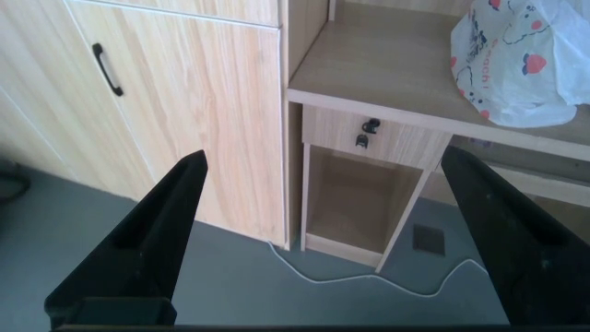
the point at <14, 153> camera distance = 111.0 cm
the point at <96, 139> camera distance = 87.9 cm
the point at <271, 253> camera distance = 106.0 cm
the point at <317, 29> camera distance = 69.2 cm
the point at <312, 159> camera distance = 75.3 cm
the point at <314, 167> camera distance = 83.0 cm
